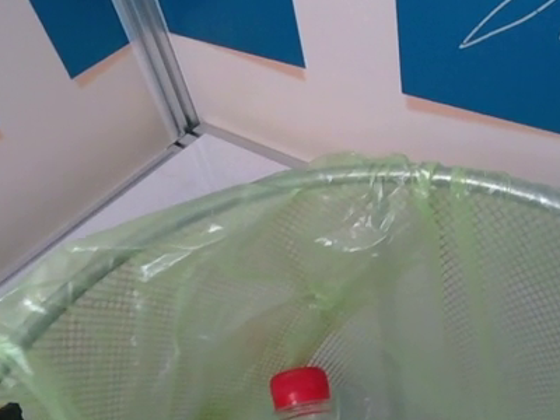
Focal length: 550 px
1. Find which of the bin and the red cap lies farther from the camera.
red cap
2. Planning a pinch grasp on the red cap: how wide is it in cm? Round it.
2
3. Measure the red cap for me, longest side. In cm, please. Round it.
3
